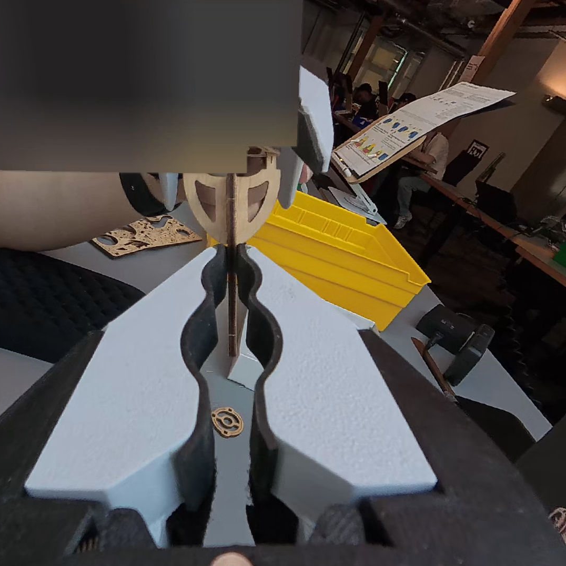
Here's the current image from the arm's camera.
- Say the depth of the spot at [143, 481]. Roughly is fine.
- 0.06 m
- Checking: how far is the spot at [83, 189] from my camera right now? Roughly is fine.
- 0.34 m
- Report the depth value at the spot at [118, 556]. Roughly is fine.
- 0.05 m
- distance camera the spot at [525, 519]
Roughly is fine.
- 0.06 m
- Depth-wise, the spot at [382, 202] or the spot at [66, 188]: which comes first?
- the spot at [66, 188]
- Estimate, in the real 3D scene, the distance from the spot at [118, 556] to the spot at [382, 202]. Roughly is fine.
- 4.82 m
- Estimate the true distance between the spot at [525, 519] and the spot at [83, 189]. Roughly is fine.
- 0.36 m
